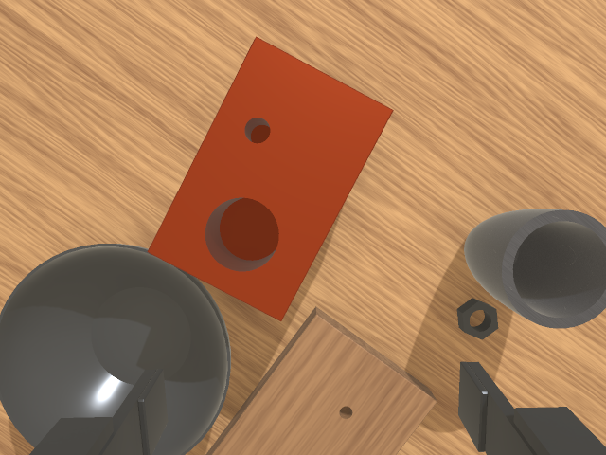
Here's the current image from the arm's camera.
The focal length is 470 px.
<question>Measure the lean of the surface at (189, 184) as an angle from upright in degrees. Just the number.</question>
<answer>90</answer>
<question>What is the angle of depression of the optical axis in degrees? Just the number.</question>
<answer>86</answer>
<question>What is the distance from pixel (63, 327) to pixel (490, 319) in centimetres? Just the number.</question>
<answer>24</answer>
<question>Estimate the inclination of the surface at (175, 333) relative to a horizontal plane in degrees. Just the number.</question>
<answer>0</answer>
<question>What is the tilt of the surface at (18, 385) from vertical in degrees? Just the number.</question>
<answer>18</answer>
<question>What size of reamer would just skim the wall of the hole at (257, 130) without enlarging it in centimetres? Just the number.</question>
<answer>1</answer>
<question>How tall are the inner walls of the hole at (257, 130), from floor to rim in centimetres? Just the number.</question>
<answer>2</answer>
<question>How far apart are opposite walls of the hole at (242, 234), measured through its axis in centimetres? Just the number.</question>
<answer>3</answer>
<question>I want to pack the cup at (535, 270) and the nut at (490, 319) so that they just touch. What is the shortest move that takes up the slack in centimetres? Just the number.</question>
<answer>1</answer>
